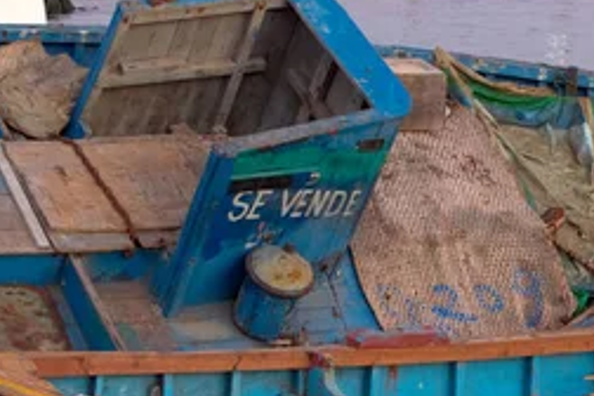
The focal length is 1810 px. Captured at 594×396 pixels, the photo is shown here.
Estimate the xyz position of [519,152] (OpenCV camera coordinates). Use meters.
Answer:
(1.21, -0.25, 9.83)

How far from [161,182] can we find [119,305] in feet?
2.87

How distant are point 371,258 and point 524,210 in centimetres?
102

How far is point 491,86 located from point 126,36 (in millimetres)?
2046

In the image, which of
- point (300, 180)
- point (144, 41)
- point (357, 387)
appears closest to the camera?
point (357, 387)

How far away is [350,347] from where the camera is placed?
680 cm

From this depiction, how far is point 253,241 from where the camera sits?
8.25 m

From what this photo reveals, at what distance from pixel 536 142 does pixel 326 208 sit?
2.01m

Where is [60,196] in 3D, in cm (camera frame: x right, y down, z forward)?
(-111, 0, 865)

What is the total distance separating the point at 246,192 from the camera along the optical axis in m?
7.98

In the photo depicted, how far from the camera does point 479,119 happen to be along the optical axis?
32.1 feet

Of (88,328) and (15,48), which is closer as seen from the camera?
(88,328)

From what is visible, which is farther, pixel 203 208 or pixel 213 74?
pixel 213 74

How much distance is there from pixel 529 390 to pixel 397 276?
71.4 inches

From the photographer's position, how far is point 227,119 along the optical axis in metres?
9.87

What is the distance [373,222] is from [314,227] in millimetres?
589

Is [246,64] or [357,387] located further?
[246,64]

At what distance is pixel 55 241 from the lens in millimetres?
8316

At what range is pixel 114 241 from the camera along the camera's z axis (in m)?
8.44

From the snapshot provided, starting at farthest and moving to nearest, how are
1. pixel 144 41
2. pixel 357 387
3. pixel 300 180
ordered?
pixel 144 41, pixel 300 180, pixel 357 387

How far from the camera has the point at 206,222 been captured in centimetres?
802

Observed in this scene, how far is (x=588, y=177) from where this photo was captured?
9801 millimetres

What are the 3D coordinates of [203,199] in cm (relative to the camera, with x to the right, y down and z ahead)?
(-40, 1, 794)
